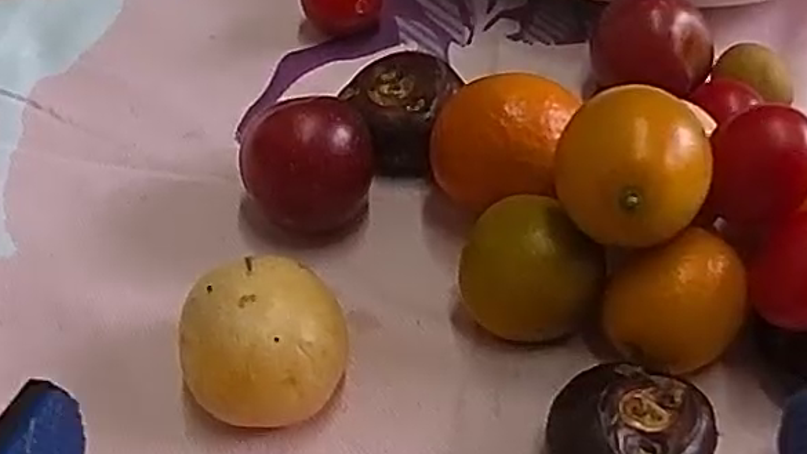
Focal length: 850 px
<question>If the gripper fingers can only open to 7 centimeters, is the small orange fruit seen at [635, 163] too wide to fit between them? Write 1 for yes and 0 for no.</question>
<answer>0</answer>
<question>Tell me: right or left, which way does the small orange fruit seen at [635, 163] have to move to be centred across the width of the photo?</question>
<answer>left</answer>
